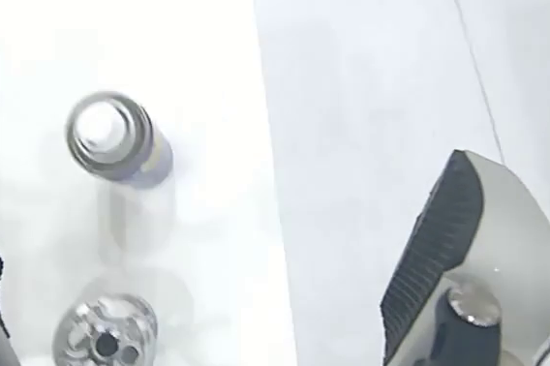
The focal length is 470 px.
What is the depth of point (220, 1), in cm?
34.1
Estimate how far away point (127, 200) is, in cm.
32.4
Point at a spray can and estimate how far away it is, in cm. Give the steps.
Position in the image: (114, 138)
Edges: (90, 172), (147, 115)
Apparent span = √((147 − 90)² + (172 − 115)²) = 81 px
Actual span ≈ 4.0 cm
Distance = focal length × actual span ÷ apparent span = 470 × 4.0 ÷ 81 = 23.2 cm
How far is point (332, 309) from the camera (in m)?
0.84
